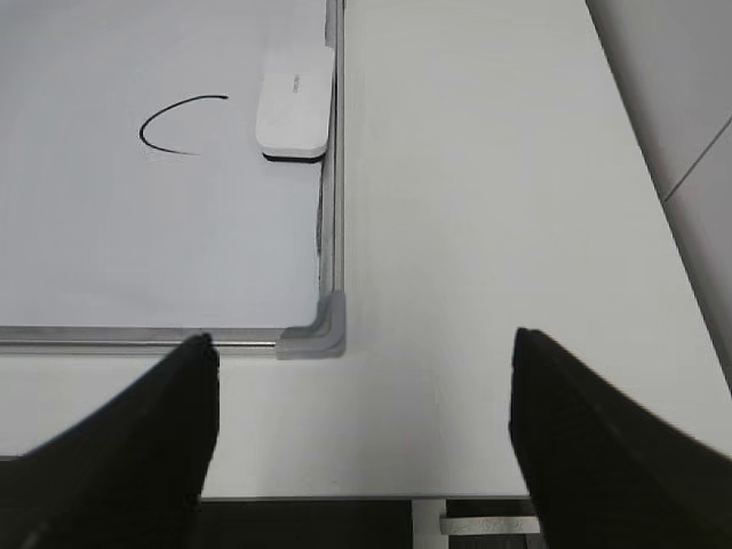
how much deeper in the frame is the white table at (x=493, y=229) than the spot at pixel (x=61, y=445)
(Unit: meters)
approx. 0.369 meters
what depth is the spot at pixel (x=633, y=467) at
(Unit: meters)
approx. 0.073 meters
What depth would a depth sensor at the camera report for the spot at pixel (x=621, y=412), in meters?
approx. 0.087 meters
what depth is the spot at pixel (x=622, y=515) at
(Unit: meters)
approx. 0.076 meters
